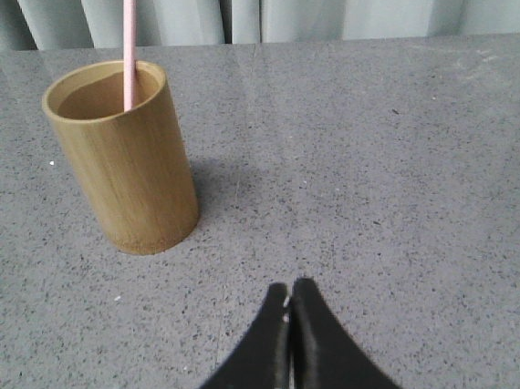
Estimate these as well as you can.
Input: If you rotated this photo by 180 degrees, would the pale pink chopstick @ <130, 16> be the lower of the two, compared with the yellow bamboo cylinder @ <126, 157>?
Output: yes
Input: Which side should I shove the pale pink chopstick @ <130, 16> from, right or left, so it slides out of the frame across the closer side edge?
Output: right
